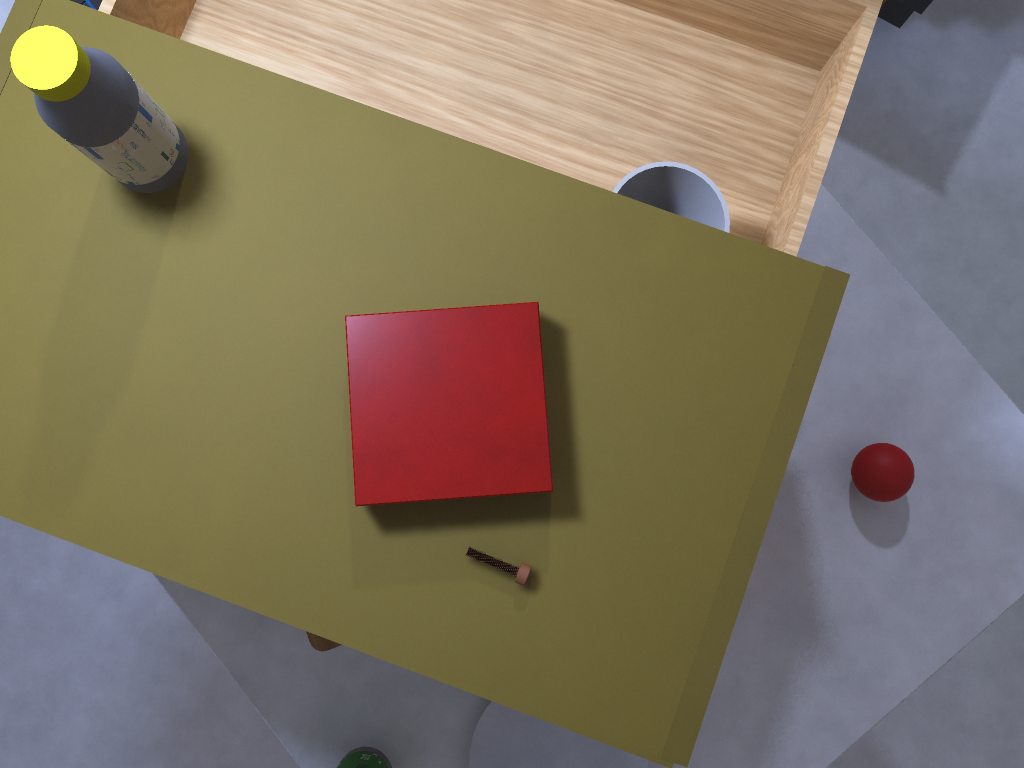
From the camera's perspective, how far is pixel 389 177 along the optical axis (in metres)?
0.54

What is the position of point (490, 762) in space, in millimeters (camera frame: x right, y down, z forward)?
(-20, 358, 892)

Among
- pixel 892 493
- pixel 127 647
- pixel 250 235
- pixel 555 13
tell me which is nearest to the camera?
pixel 250 235

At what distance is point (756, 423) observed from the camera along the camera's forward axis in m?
0.53

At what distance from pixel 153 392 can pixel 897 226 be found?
57.45 inches

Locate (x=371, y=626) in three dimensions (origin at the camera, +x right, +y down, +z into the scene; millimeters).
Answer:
(-76, 132, 512)

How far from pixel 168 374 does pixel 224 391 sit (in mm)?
33

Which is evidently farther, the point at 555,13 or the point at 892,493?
the point at 892,493

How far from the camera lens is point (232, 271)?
534 millimetres

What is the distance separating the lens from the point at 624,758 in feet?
2.93

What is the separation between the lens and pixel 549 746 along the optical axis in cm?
90.1

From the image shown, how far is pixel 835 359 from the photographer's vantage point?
947 mm

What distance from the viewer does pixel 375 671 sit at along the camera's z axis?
91.2cm

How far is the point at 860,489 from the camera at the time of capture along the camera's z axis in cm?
90.1

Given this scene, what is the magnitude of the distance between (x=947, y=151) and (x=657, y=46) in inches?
47.37

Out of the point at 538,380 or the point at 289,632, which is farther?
the point at 289,632

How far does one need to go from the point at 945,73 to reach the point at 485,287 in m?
1.49

